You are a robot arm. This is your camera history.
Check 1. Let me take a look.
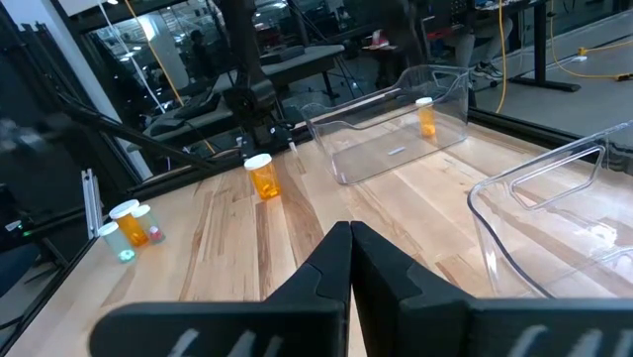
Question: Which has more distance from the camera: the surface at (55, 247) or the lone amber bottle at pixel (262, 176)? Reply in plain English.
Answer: Of the lone amber bottle at pixel (262, 176) and the surface at (55, 247), the more distant from the viewpoint is the surface at (55, 247).

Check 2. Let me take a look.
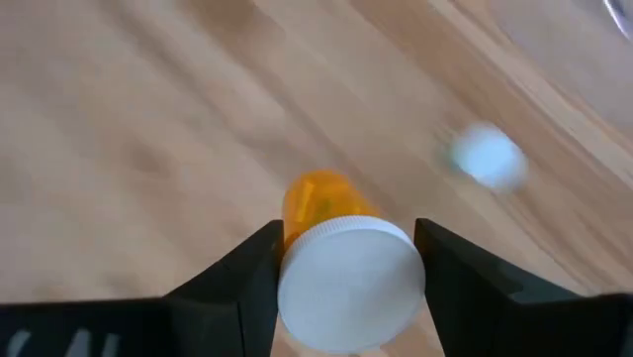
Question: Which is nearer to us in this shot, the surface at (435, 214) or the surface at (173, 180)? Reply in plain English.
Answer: Out of the surface at (435, 214) and the surface at (173, 180), closest to the camera is the surface at (435, 214).

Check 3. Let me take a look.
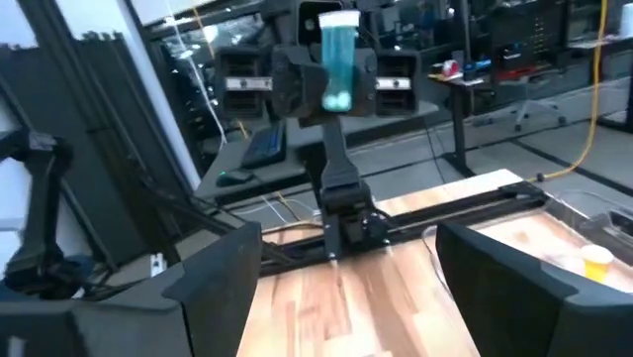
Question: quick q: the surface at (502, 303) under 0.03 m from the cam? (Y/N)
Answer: N

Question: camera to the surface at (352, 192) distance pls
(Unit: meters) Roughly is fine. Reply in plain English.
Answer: The camera depth at the surface at (352, 192) is 0.58 m.

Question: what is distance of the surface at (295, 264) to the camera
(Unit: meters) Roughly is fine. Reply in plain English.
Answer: From where the picture was taken, the surface at (295, 264) is about 0.62 m away.

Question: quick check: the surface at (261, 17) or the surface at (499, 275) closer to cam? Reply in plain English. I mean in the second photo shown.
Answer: Between the surface at (261, 17) and the surface at (499, 275), the one more in the foreground is the surface at (499, 275).

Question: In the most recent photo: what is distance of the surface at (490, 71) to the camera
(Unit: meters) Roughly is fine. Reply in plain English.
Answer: The surface at (490, 71) appears at a camera distance of 2.16 m.

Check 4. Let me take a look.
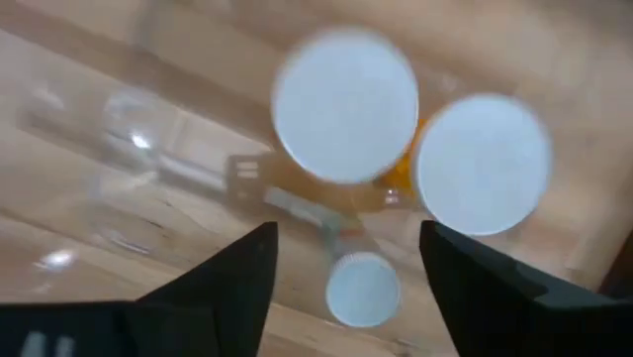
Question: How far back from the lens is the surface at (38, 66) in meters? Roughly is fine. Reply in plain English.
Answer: Judging by eye, the surface at (38, 66) is 0.16 m from the camera.

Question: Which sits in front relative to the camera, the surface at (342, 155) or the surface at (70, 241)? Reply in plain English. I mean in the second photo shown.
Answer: Between the surface at (70, 241) and the surface at (342, 155), the nearer to the camera turns out to be the surface at (342, 155).

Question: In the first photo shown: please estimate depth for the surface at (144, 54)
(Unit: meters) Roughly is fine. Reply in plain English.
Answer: The surface at (144, 54) is at a depth of 3.48 m.

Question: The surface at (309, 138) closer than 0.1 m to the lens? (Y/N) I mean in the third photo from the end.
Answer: N

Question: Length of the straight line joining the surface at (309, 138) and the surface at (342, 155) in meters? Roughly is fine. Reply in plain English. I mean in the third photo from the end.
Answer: The 3D distance between the surface at (309, 138) and the surface at (342, 155) comes to 0.03 m.

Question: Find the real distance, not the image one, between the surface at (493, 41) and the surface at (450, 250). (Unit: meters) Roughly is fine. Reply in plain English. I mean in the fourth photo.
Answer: The distance of the surface at (493, 41) from the surface at (450, 250) is about 0.14 m.

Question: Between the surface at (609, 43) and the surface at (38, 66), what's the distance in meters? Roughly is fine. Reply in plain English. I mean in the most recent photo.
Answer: distance from the surface at (609, 43) to the surface at (38, 66) is roughly 0.30 m

